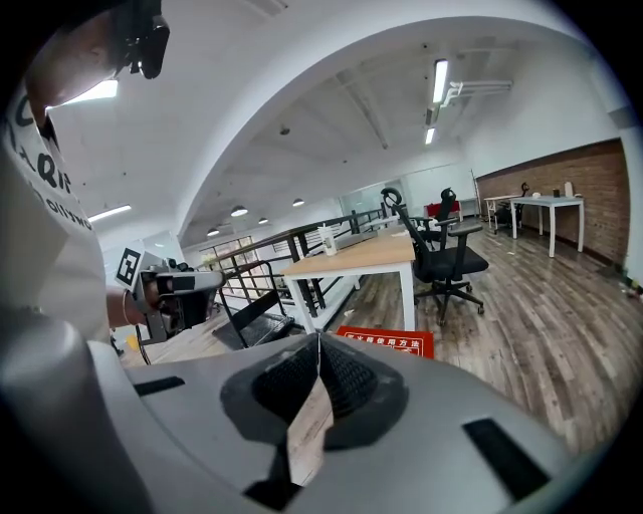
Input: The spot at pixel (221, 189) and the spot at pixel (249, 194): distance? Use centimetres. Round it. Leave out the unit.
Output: 134
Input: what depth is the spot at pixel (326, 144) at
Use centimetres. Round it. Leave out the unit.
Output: 407
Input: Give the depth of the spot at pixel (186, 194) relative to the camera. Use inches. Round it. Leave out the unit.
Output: 91
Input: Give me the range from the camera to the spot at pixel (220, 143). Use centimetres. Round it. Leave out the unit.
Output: 135
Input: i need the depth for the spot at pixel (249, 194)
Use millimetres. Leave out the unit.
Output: 5408
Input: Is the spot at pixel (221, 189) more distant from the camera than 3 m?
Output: yes
